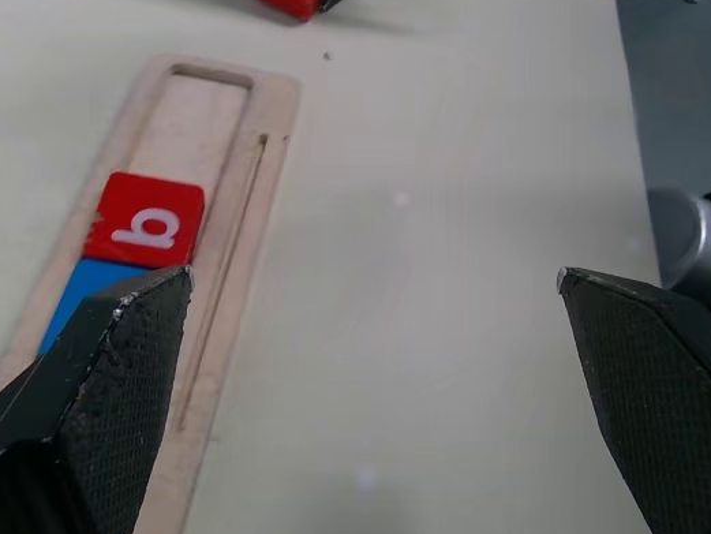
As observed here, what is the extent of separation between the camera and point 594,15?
260 millimetres

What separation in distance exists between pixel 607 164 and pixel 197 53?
6.56 inches

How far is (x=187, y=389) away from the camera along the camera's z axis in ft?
0.473

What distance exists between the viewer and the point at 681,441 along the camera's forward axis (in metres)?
0.071

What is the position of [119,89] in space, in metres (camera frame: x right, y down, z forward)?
(-0.087, -0.065, 0.191)

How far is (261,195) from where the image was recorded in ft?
0.581

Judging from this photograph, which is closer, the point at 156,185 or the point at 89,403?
the point at 89,403

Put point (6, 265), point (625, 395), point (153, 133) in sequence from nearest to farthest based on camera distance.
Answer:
point (625, 395) → point (6, 265) → point (153, 133)

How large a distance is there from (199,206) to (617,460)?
129 mm

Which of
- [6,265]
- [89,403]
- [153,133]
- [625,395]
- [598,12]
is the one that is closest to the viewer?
[89,403]

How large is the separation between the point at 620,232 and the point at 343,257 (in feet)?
0.336

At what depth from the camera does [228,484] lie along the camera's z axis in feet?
0.448

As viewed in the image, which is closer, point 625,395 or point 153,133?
point 625,395

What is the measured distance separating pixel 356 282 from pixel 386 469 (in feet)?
0.182

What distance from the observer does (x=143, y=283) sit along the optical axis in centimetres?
8.4

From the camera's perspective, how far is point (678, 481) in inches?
2.83

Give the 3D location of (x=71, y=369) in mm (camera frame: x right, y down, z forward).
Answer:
(-34, 12, 62)

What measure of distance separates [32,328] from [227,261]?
0.057 meters

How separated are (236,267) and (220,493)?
64mm

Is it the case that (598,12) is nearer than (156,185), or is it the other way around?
(156,185)

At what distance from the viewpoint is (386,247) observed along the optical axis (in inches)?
6.99

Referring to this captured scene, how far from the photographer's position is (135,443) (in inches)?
2.93

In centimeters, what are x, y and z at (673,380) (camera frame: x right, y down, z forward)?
(4.1, 1.5, 7.2)
